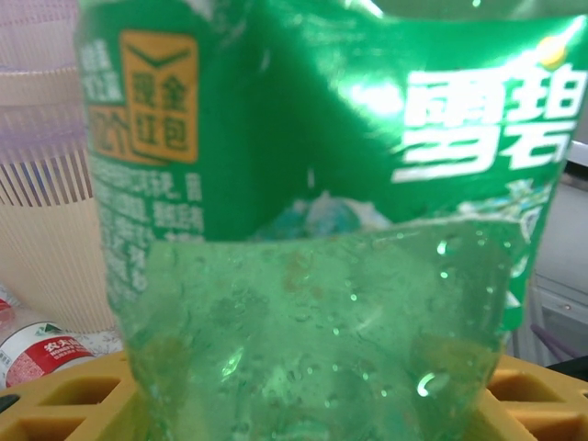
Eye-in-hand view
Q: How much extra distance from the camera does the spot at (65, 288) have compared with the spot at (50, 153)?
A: The spot at (65, 288) is farther by 9.5 cm.
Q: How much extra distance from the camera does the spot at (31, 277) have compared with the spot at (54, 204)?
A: The spot at (31, 277) is farther by 5.5 cm.
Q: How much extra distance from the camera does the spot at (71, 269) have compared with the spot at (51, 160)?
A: The spot at (71, 269) is farther by 7.6 cm.
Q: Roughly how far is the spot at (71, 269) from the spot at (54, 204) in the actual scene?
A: roughly 7.8 cm
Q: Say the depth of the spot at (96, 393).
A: That's 7.2 cm.
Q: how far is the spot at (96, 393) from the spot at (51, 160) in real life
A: Approximately 22.6 cm.
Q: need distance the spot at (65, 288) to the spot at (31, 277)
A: They're about 2.9 cm apart.
